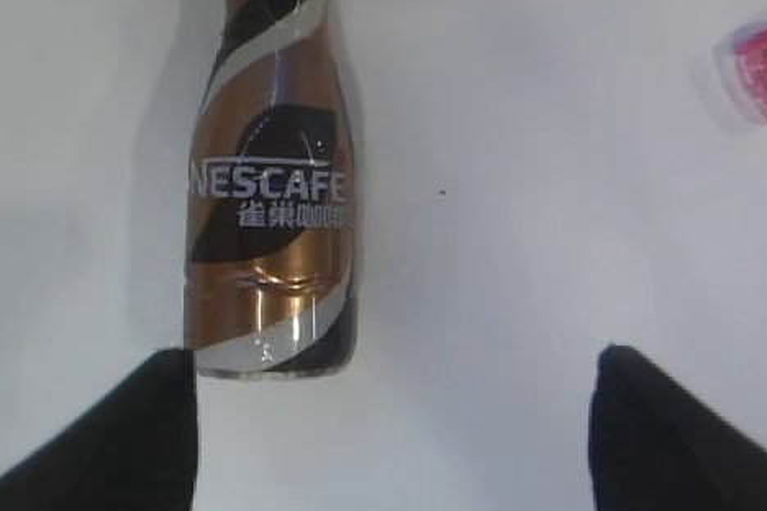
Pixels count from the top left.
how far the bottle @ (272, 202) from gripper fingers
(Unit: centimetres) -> 13.9
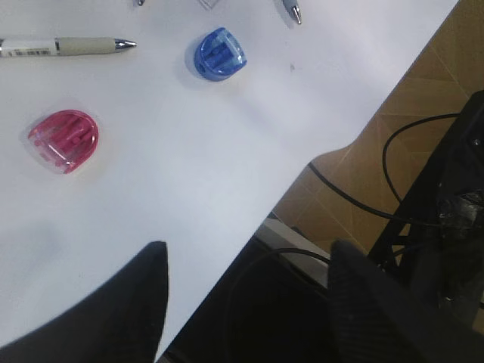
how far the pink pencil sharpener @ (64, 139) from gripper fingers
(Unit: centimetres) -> 18.8
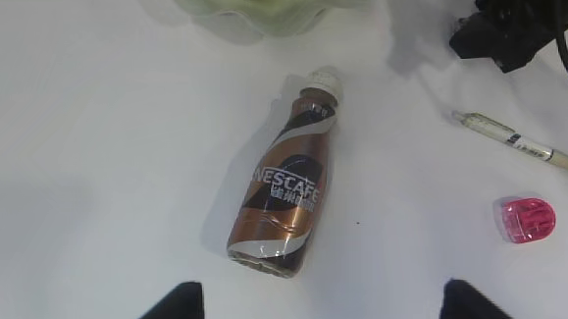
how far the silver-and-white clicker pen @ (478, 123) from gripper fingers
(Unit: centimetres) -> 35.9
